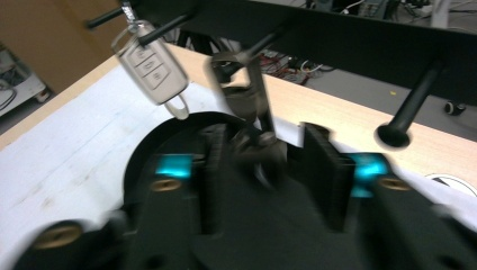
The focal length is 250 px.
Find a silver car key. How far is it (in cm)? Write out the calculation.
Pixel: (153, 68)
Edges: (133, 77), (169, 52)
Size in the image = sqrt((169 - 133)^2 + (77 - 52)^2) = 44 px
True size: about 3.6 cm
Depth = focal length * true size / size in the image = 250 * 3.6 / 44 = 20.5 cm
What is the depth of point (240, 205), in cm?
25.9
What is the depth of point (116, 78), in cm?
46.6
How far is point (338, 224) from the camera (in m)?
0.083
